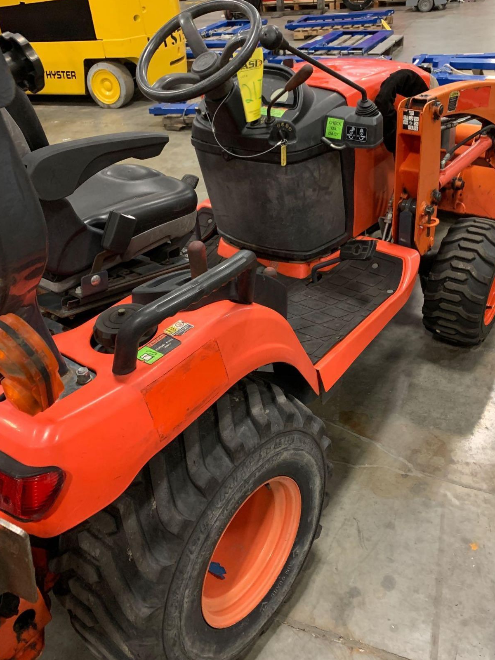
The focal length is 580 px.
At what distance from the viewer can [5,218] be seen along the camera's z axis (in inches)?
37.0

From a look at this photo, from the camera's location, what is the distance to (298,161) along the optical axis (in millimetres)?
2215

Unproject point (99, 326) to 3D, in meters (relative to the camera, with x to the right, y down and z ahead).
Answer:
(-0.34, -0.01, 1.33)

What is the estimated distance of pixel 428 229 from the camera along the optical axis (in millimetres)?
2528

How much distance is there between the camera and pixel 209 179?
99.3 inches

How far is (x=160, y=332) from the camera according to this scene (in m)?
1.36

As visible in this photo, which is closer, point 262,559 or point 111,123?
point 262,559

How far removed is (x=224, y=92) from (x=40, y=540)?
157 centimetres

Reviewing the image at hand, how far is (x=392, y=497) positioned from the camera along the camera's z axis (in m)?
2.11

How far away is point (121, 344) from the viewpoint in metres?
1.18

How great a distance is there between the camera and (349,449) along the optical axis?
231cm

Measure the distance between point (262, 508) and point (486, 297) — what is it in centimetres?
136

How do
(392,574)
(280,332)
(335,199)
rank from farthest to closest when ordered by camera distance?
(335,199), (392,574), (280,332)

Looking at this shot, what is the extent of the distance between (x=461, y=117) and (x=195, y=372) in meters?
2.24

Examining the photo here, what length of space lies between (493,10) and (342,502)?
30.8 feet

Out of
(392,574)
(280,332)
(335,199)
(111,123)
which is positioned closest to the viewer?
(280,332)

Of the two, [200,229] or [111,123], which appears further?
[111,123]

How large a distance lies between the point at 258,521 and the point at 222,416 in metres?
0.52

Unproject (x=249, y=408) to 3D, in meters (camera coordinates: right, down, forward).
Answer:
(0.00, 0.20, 1.49)

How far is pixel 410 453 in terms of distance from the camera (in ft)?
7.45

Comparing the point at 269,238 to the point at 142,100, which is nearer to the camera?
the point at 269,238

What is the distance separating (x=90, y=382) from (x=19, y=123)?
1.22 meters

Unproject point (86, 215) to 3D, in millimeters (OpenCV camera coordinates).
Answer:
(-568, -405, 2052)
